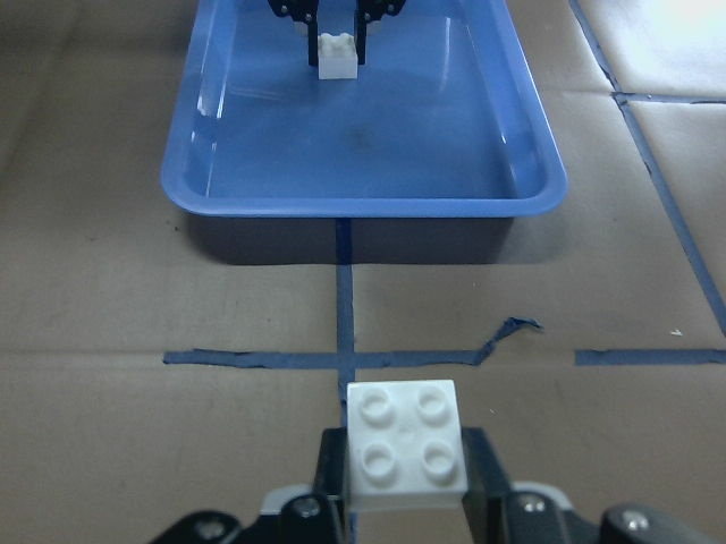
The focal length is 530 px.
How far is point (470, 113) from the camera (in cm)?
42.4
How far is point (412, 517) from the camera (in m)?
0.26
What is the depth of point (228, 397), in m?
0.28
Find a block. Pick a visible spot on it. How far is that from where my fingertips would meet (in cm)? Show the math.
Where the fingertips would meet: pixel (404, 461), depth ≈ 16.0 cm
Block: pixel (404, 430), depth ≈ 14.7 cm
Ahead = object depth − fingertip depth = 14.7 − 16.0 = -1.3 cm
Right of the fingertips ≈ -0.1 cm
Down from the fingertips ≈ -1.4 cm
Total distance = √(ahead² + right² + down²) = √((-1.3)² + (-0.1)² + (-1.4)²) = 1.9 cm
